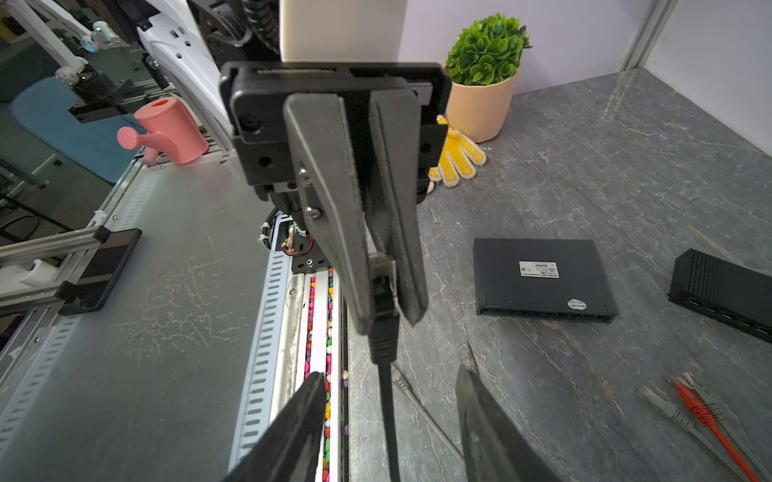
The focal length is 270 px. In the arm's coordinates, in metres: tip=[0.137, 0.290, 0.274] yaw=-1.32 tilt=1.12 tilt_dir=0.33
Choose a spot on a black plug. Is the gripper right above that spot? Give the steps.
Black plug: at (383, 333)
Going straight down, the gripper lands at: (424, 430)
Offset right in the picture ≈ -0.002 m
Offset up in the picture ≈ 0.018 m
Picture right, in the arm's axes = (cos(yaw), sin(yaw)) = (cos(-1.32), sin(-1.32)) = (0.248, -0.969)
Picture up, in the arm's axes = (-sin(yaw), cos(yaw)) = (0.969, 0.248)
Move = offset right * picture right + offset up * picture up = -0.002 * (0.248, -0.969) + 0.018 * (0.969, 0.248) = (0.017, 0.006) m
New position = tip + move = (0.137, 0.290) + (0.017, 0.006) = (0.154, 0.296) m
Length of the move = sqrt(0.017^2 + 0.006^2) = 0.018 m
Lined up (within 0.02 m)? 0.018 < 0.02, so yes
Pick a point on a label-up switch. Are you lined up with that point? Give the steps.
Label-up switch: at (543, 277)
Going straight down, the gripper lands at: (424, 430)
Offset right in the picture ≈ 0.170 m
Offset up in the picture ≈ 0.153 m
Picture right, in the arm's axes = (cos(yaw), sin(yaw)) = (cos(-1.32), sin(-1.32)) = (0.248, -0.969)
Picture up, in the arm's axes = (-sin(yaw), cos(yaw)) = (0.969, 0.248)
Move = offset right * picture right + offset up * picture up = 0.170 * (0.248, -0.969) + 0.153 * (0.969, 0.248) = (0.190, -0.127) m
New position = tip + move = (0.137, 0.290) + (0.190, -0.127) = (0.327, 0.163) m
Length of the move = sqrt(0.190^2 + (-0.127)^2) = 0.229 m
Lined up (within 0.02 m)? 0.229 >= 0.02, so no
